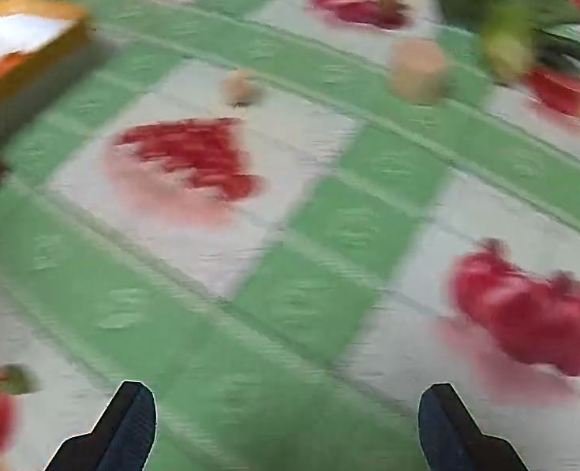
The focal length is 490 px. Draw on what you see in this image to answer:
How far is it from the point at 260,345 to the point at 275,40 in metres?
0.231

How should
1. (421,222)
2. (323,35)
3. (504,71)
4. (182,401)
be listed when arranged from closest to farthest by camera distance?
(182,401) < (421,222) < (504,71) < (323,35)

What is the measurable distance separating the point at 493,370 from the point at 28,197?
25.8cm

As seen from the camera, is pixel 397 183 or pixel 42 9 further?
pixel 42 9

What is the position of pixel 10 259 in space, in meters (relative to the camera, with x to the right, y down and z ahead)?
(-0.146, 0.011, 0.224)

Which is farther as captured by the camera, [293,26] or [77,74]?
[293,26]

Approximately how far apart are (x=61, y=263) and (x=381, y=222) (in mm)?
162

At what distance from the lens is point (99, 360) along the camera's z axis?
194 millimetres

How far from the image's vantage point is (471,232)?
238 mm

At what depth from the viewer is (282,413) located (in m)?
0.184

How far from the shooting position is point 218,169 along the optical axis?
0.847 ft

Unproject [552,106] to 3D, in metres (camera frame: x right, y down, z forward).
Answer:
(0.189, -0.095, 0.306)

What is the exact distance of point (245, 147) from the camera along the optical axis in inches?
10.54

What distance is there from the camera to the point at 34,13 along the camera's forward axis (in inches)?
12.77

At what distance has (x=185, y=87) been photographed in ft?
0.987

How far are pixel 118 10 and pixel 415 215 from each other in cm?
31.1

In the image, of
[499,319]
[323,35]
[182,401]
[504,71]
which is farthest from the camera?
[323,35]

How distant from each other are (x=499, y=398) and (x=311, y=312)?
0.092 m

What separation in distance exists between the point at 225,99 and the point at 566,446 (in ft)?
0.875

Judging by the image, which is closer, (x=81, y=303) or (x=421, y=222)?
(x=81, y=303)

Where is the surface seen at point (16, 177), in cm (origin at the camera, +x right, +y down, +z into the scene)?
(-16.3, -3.7, 25.7)

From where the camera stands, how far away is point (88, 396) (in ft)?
0.605

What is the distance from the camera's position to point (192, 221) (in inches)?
9.36
